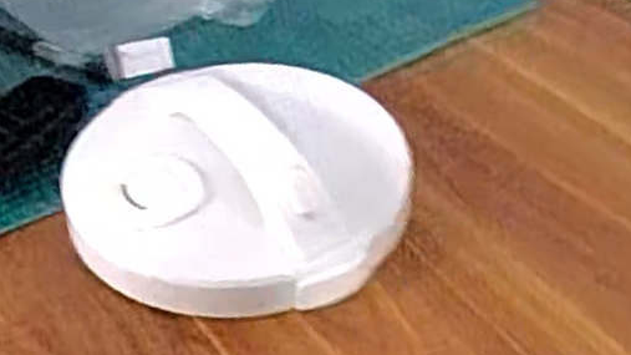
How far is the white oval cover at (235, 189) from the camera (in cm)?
57.5
